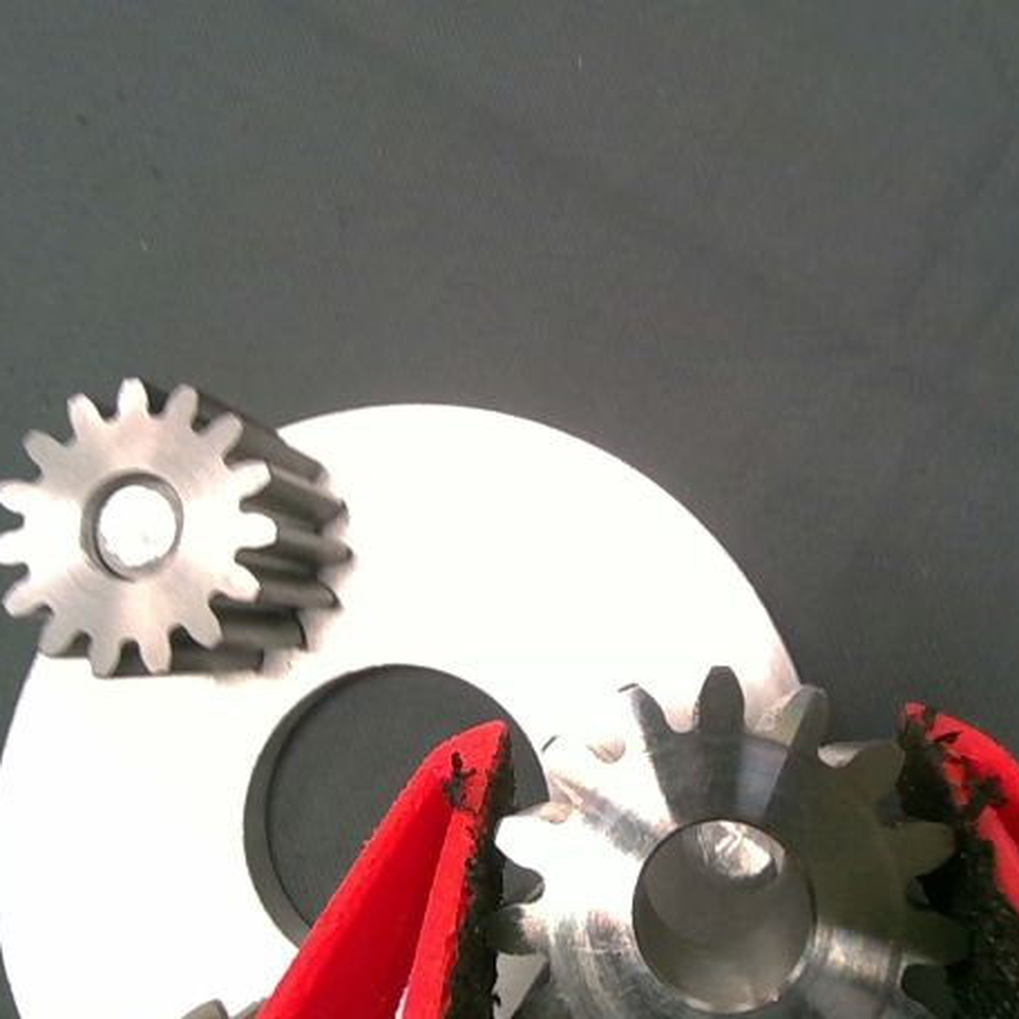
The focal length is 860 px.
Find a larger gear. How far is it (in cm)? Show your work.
Location: (722, 921)
Edges: (536, 872), (934, 867)
Size in pixels = √((934 - 536)² + (872 - 867)²) = 398 px
True size ≈ 3.7 cm
Distance from the camera = focal length × true size / size in pixels = 860 × 3.7 / 398 = 8.0 cm
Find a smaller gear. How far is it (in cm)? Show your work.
Location: (170, 541)
Edges: (156, 389), (177, 668)
Size in pixels = √((177 - 156)² + (668 - 389)²) = 280 px
True size ≈ 4.2 cm
Distance from the camera = focal length × true size / size in pixels = 860 × 4.2 / 280 = 12.9 cm
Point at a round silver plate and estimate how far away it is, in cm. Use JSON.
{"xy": [524, 568], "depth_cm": 14.6}
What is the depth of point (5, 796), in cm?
14.3
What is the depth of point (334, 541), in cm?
14.2
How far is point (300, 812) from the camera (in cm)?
14.8
